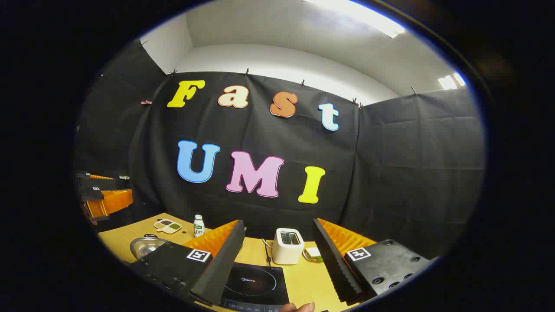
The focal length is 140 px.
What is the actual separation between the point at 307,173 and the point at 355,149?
0.519 meters

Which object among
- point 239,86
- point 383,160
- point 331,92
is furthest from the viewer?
point 331,92

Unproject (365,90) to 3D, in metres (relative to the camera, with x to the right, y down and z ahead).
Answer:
(1.296, -1.159, 1.556)

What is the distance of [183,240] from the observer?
510mm

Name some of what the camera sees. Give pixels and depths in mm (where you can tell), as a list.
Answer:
- white toaster [288, 246]: 496 mm
- induction cooktop [256, 284]
- divided snack tray [167, 225]

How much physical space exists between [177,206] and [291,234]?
2.915 ft

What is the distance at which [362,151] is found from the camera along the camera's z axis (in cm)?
106.1

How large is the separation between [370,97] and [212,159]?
2205 mm

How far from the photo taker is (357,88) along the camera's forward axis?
153.3cm

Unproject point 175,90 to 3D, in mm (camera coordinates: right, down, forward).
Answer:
(-904, -689, 838)

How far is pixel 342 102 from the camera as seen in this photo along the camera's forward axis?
1181mm

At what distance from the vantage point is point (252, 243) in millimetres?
697

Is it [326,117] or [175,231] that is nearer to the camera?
[175,231]

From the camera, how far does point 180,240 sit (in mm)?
498

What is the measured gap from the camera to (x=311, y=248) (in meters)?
0.608

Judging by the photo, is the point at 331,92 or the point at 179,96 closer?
the point at 179,96

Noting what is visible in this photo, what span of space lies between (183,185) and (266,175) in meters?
0.656

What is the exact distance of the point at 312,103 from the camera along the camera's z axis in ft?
3.699
